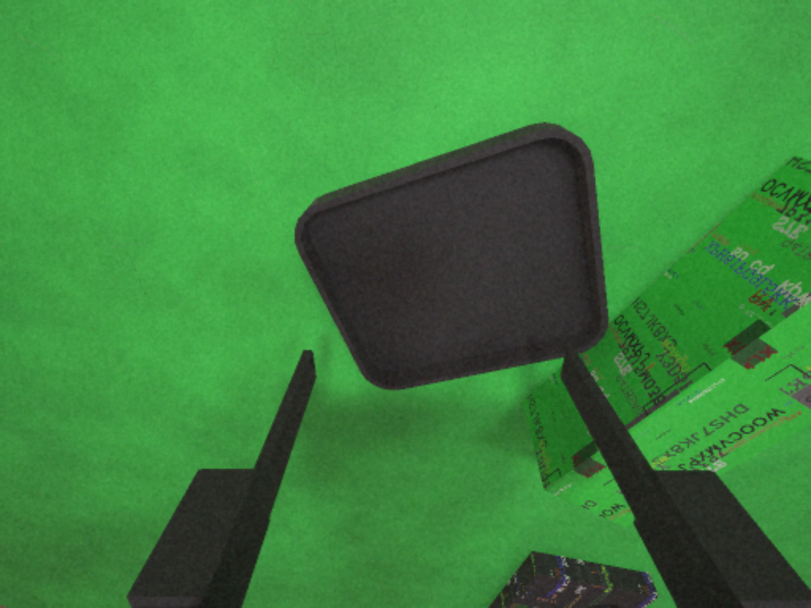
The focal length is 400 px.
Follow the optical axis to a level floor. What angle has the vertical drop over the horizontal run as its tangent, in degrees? 57
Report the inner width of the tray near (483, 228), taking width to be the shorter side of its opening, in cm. 9.6
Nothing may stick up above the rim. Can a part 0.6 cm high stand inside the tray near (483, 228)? yes
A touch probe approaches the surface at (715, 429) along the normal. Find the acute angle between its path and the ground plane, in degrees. 90
